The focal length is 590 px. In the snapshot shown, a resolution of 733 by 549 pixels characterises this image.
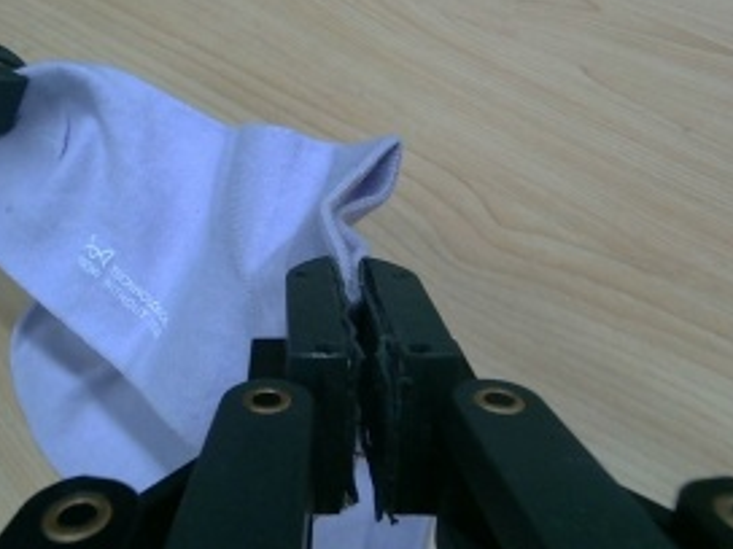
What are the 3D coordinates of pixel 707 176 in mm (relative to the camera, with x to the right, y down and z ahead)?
(142, -42, 264)

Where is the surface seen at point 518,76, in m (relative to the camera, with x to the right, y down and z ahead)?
(0.075, -0.099, 0.302)

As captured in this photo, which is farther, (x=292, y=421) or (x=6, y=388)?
(x=6, y=388)

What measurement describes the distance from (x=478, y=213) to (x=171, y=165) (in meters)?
0.132

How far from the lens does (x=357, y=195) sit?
13.4 centimetres

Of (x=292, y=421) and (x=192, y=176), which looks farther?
(x=192, y=176)

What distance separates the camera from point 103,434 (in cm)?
19.7

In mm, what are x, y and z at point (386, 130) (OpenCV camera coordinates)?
(9, -69, 282)

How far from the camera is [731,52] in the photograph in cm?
30.9

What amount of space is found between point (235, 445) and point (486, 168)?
227 millimetres

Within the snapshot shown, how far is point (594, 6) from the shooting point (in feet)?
1.090

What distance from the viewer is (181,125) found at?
0.586ft

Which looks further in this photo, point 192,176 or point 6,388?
point 6,388

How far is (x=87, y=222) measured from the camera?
175 millimetres

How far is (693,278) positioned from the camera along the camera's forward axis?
0.776ft

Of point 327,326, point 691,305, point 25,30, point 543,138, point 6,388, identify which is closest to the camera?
point 327,326

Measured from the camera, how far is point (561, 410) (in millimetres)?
207

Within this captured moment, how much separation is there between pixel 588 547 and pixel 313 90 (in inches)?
10.99

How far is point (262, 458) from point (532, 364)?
171 mm

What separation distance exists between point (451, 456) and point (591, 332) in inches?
6.56

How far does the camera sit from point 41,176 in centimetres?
17.5

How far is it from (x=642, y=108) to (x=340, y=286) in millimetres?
241

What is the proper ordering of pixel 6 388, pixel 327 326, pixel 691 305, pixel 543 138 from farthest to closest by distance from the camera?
1. pixel 543 138
2. pixel 691 305
3. pixel 6 388
4. pixel 327 326
